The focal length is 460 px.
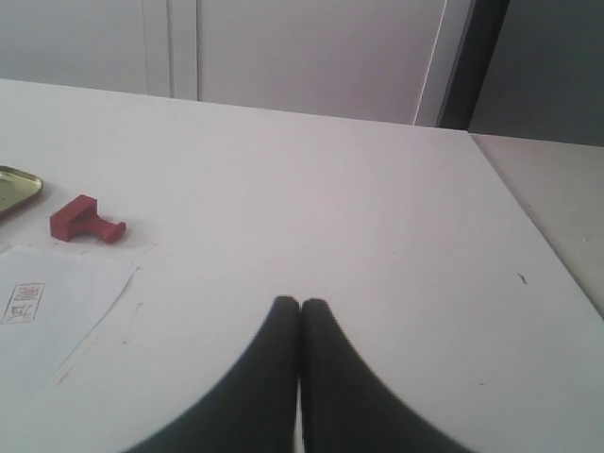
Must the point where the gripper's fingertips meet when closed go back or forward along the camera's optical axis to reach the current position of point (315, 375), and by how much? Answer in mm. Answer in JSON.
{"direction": "back", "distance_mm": 41}

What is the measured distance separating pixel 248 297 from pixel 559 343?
24.0cm

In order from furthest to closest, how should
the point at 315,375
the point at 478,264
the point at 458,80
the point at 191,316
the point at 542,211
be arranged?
the point at 458,80 > the point at 542,211 > the point at 478,264 > the point at 191,316 > the point at 315,375

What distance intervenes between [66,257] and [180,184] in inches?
5.67

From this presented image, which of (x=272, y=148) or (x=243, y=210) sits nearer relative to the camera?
(x=243, y=210)

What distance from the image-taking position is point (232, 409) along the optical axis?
70mm

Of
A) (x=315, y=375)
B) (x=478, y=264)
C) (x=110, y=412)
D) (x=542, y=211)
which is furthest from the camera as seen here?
(x=542, y=211)

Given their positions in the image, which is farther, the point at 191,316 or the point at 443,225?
the point at 443,225

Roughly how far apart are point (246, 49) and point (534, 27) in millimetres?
490

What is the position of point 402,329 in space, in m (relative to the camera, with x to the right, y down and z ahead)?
(0.077, 0.094, 0.353)

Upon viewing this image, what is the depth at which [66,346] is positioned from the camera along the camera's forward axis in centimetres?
31.6

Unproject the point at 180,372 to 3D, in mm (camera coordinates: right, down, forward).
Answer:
(-78, 109, 306)

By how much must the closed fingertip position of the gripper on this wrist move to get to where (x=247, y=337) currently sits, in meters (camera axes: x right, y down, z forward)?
(-0.038, 0.062, 0.214)

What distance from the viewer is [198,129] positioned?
623 mm

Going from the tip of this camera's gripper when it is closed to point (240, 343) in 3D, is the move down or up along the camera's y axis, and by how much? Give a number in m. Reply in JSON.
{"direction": "down", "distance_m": 0.065}

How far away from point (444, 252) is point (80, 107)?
52.0 cm

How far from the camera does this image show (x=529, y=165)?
642mm

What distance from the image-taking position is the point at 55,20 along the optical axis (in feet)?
2.74

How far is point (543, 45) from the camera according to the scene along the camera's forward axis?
31.26 inches

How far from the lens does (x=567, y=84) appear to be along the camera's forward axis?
0.82 m

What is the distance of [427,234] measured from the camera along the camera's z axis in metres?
0.47

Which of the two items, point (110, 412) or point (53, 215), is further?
point (53, 215)

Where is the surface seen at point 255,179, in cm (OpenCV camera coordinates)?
(-5.2, -3.0, 52.6)

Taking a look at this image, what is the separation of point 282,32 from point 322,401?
82.2 centimetres

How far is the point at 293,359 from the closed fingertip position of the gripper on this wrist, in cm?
3.4

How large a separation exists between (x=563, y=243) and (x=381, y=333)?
0.841 feet

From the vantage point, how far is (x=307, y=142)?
2.033 feet
